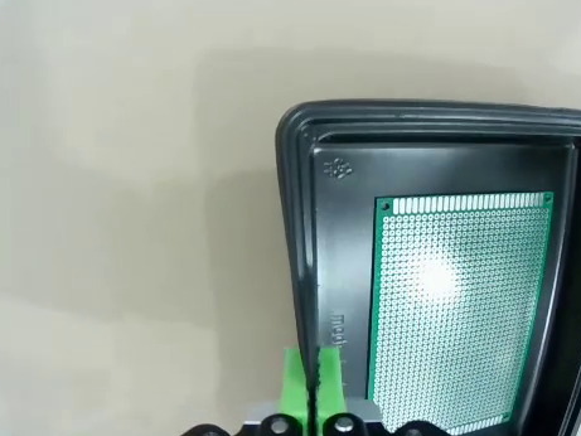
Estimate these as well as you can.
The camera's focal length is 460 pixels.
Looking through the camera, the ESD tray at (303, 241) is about 12.0 cm away.
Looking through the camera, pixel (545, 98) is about 15.7 cm away.
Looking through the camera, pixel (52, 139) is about 14.7 cm away.
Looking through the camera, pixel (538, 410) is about 17.6 cm away.
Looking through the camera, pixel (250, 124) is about 15.2 cm away.
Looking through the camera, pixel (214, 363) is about 17.9 cm away.
